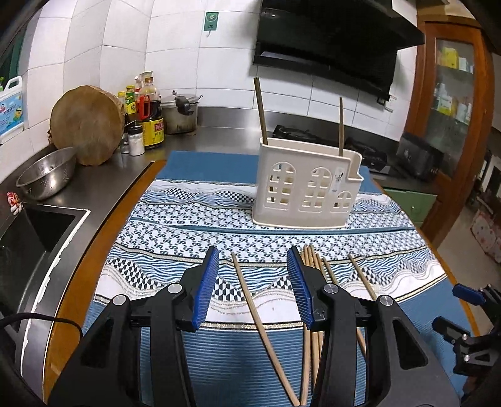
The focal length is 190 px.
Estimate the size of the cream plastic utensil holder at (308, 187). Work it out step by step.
Physical size ≈ 15.6 cm
Edges: (303, 228), (313, 143)
Apparent size = sqrt((313 - 303)^2 + (228 - 143)^2) = 86 px
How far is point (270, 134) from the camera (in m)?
0.987
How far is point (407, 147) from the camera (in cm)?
84.6
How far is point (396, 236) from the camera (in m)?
0.350
